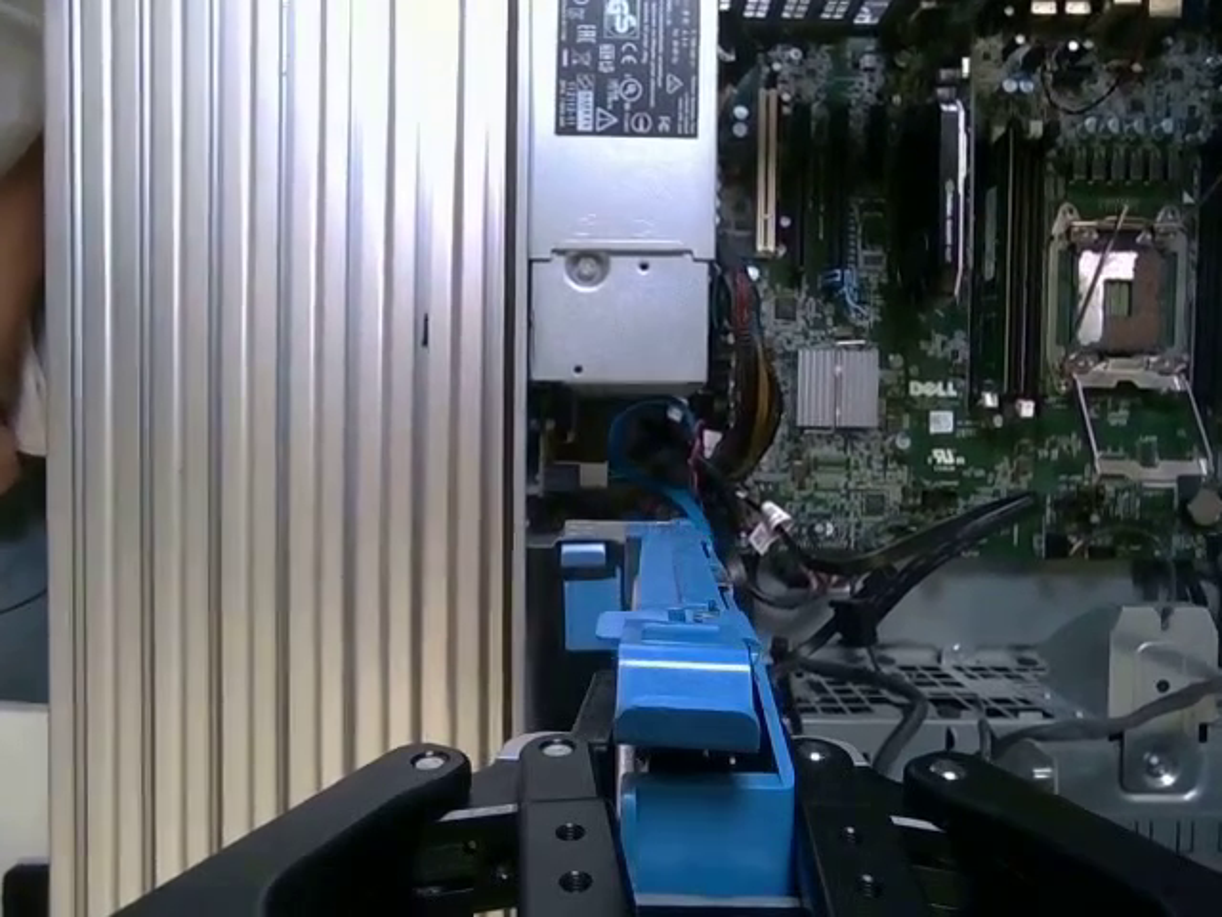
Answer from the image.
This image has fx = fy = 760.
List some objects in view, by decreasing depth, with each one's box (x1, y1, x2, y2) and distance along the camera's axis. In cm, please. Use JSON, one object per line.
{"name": "corrugated metal panel", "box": [48, 0, 521, 915], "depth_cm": 43.1}
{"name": "black cable", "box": [1180, 564, 1211, 608], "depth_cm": 42.3}
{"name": "black cable", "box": [1071, 523, 1180, 602], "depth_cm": 41.3}
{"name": "black cable", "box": [737, 579, 817, 609], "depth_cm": 41.2}
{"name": "green motherboard", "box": [752, 38, 1218, 560], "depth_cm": 41.0}
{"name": "black cable", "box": [691, 443, 747, 539], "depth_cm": 33.5}
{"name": "black cable", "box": [993, 676, 1222, 758], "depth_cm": 29.9}
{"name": "silver power supply", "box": [529, 0, 718, 392], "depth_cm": 26.1}
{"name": "black cable", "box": [794, 493, 1039, 655], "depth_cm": 24.2}

